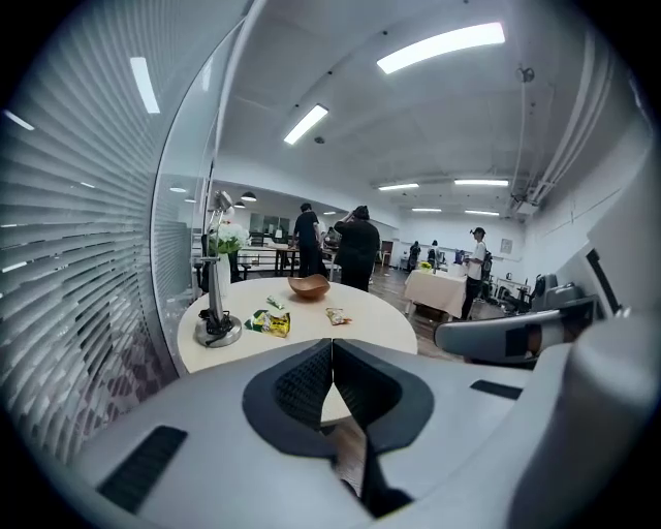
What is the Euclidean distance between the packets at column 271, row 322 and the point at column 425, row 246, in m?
About 6.2 metres.

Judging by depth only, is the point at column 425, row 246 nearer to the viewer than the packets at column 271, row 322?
No.

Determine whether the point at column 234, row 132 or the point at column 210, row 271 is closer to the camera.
The point at column 210, row 271.

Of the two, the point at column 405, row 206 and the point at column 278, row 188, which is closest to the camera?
The point at column 278, row 188.

